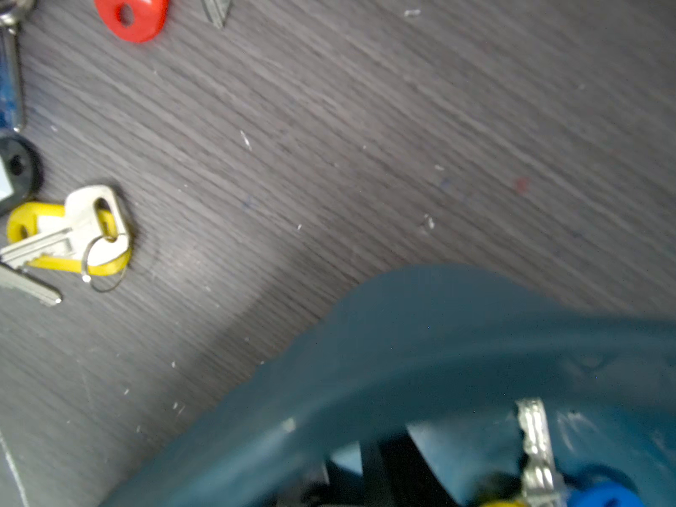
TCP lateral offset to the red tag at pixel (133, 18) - 0.054 m to the left.
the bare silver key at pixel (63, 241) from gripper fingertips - 0.102 m.
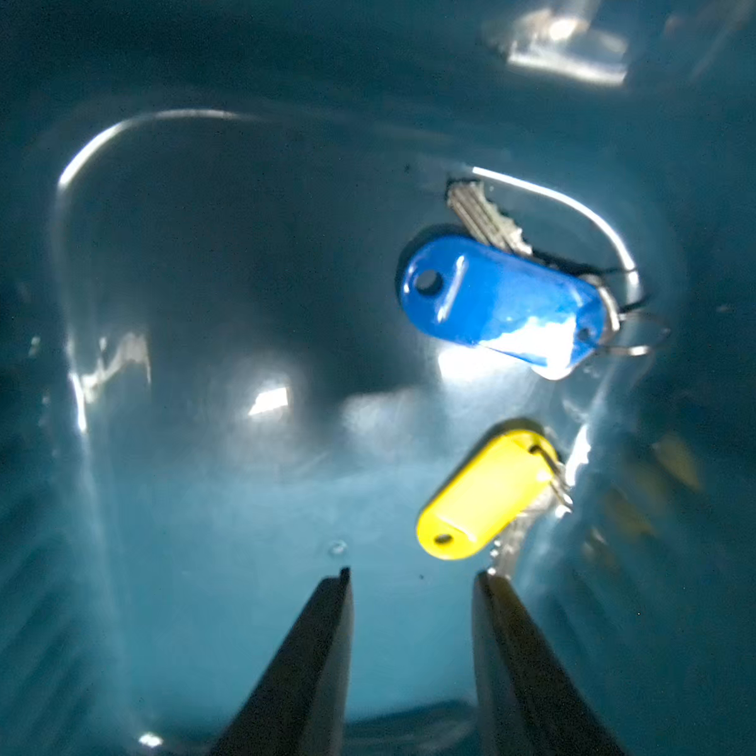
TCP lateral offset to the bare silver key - 0.016 m to the right.
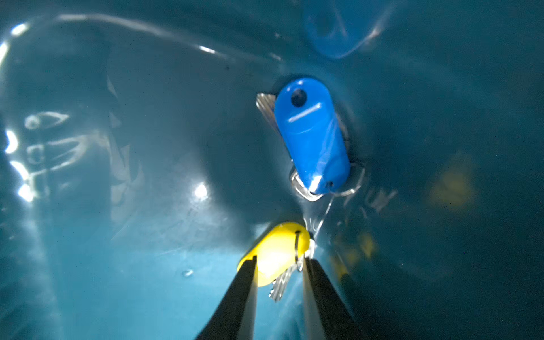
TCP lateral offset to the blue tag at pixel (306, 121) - 0.012 m to the right.
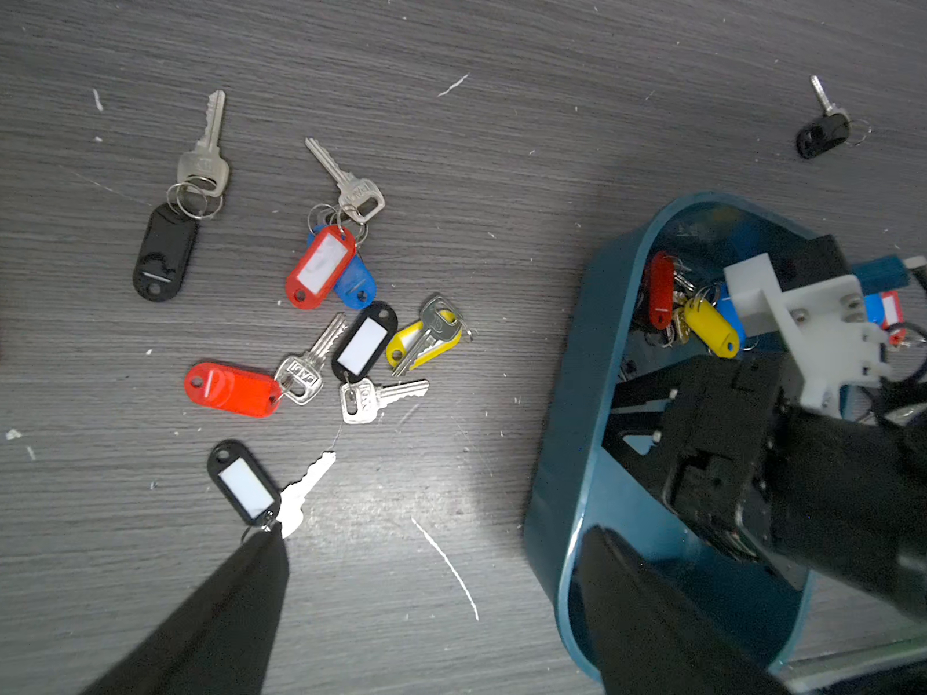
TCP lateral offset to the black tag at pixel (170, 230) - 0.131 m to the left.
